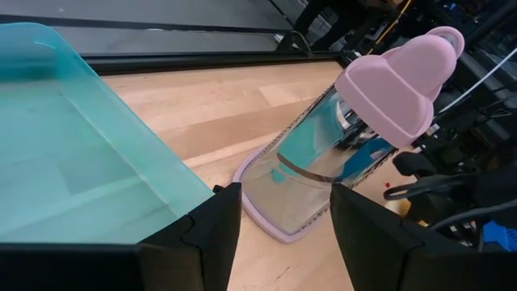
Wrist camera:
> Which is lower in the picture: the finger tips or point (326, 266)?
point (326, 266)
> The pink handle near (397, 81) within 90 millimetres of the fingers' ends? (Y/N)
N
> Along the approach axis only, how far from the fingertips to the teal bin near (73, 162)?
138 millimetres
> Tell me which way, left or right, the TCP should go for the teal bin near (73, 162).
left
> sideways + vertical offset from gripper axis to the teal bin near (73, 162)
left: 195 millimetres, then down: 44 millimetres
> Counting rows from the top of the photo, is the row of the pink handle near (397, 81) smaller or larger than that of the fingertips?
smaller
